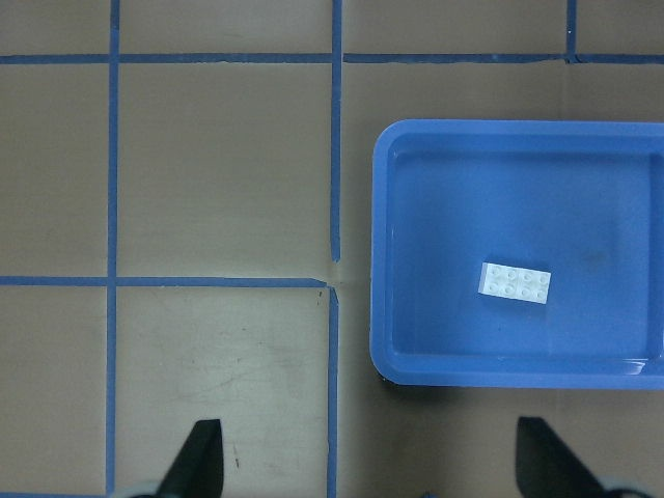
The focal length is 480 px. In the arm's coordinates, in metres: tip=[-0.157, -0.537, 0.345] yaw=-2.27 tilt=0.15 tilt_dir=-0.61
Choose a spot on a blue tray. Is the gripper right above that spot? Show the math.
Blue tray: at (561, 197)
Spot straight below the gripper: (354, 316)
Offset right in the image ≈ 0.220 m
Offset up in the image ≈ 0.120 m
Image right, in the arm's axes = (cos(yaw), sin(yaw)) = (cos(-2.27), sin(-2.27)) = (-0.644, -0.765)
Image up, in the arm's axes = (-sin(yaw), cos(yaw)) = (0.765, -0.644)
Move = offset right * image right + offset up * image up = 0.220 * (-0.644, -0.765) + 0.120 * (0.765, -0.644) = (-0.050, -0.246) m
Target = tip + move = (-0.157, -0.537) + (-0.050, -0.246) = (-0.207, -0.783) m
Length of the move = sqrt((-0.050)^2 + (-0.246)^2) = 0.251 m
Lined up (within 0.02 m)? 0.251 >= 0.02, so no
